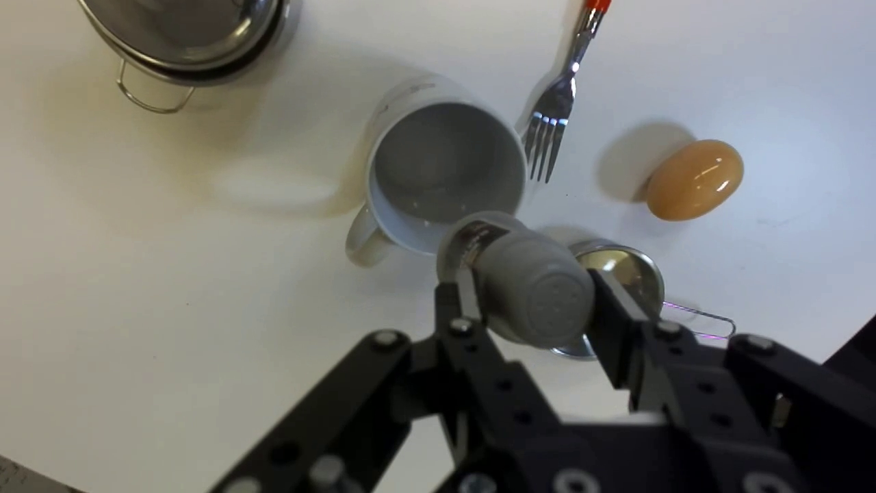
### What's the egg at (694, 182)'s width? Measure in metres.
Approximately 0.044 metres.

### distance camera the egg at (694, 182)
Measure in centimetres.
32.3 centimetres.

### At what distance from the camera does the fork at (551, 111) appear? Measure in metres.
Maybe 0.328 metres.

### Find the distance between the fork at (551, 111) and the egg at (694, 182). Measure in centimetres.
About 10.2 centimetres.

